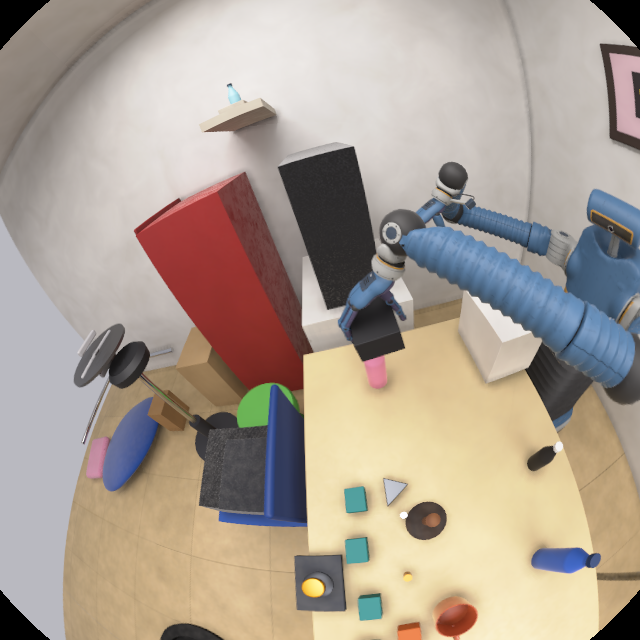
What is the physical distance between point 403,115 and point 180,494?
295.9 centimetres

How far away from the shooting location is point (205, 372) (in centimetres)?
159.7

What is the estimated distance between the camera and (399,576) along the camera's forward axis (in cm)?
38.2

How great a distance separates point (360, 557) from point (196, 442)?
166.6 centimetres

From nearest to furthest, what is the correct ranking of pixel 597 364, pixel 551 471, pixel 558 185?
pixel 597 364, pixel 551 471, pixel 558 185

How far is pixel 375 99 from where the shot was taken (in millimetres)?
1027

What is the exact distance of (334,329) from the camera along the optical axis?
1084mm

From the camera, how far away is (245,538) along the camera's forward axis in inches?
42.95

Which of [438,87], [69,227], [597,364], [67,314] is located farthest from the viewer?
[67,314]

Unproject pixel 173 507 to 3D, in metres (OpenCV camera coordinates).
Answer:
(-1.093, 1.399, 1.289)

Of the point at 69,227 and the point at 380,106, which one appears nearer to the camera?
the point at 380,106

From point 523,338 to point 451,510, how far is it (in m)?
0.526

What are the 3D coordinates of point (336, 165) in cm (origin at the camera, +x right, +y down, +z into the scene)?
(5.2, -48.6, 69.2)

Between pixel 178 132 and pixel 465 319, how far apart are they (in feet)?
5.914

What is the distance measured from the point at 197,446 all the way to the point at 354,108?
8.269 ft

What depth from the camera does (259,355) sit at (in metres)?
1.562

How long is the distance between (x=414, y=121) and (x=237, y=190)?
1118 millimetres

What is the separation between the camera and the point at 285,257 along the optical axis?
172.3cm

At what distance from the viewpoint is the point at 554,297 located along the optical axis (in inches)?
9.12

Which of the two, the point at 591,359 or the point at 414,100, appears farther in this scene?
the point at 414,100

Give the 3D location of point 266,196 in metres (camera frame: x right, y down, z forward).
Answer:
(-0.333, -0.769, 1.420)

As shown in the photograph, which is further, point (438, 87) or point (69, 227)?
point (69, 227)

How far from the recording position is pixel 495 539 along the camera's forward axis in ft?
1.193
